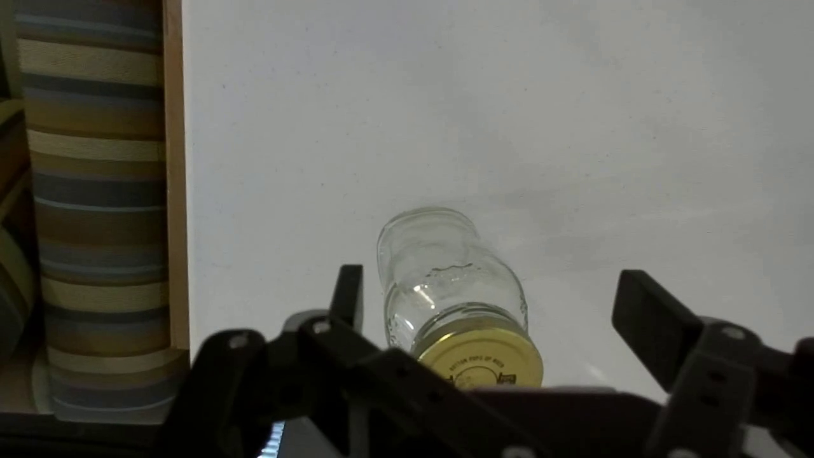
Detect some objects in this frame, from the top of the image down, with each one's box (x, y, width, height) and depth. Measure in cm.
striped cushion: [15, 0, 173, 423]; 36.9 cm
glass jar: [378, 207, 164, 181]; 23.5 cm

